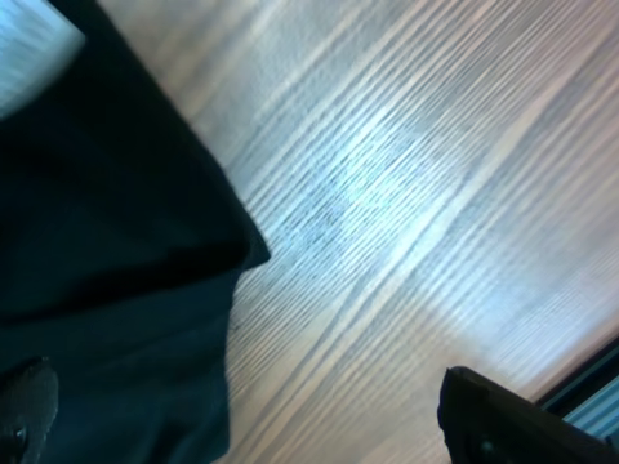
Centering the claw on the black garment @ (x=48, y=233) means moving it 7.4 cm left and 0.4 cm up.
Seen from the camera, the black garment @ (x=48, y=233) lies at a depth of 15.4 cm.
